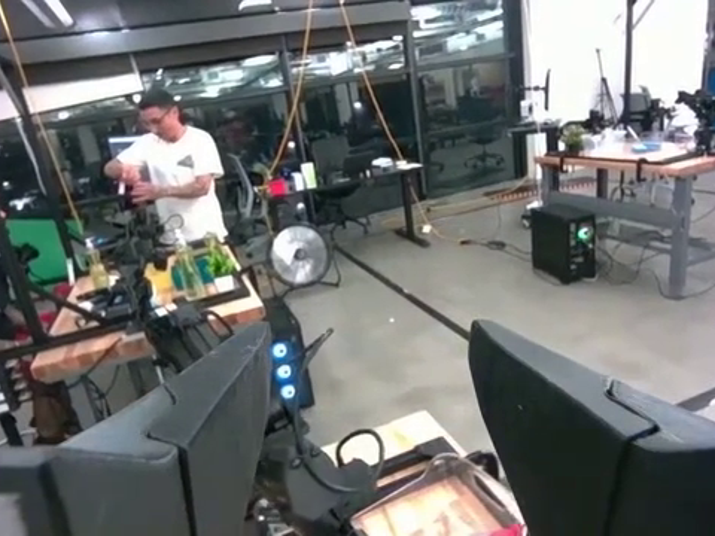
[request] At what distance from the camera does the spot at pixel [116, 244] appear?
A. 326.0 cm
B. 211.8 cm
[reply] B.
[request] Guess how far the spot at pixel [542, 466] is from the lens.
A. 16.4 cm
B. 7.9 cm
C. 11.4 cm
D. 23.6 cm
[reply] B.
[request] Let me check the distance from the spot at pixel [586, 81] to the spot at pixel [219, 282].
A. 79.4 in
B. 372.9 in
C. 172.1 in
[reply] C.
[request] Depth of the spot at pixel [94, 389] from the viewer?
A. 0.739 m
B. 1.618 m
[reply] B.
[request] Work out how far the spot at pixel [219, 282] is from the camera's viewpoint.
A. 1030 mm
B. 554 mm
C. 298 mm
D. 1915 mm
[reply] D.
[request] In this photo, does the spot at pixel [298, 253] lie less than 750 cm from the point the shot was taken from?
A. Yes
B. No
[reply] A.
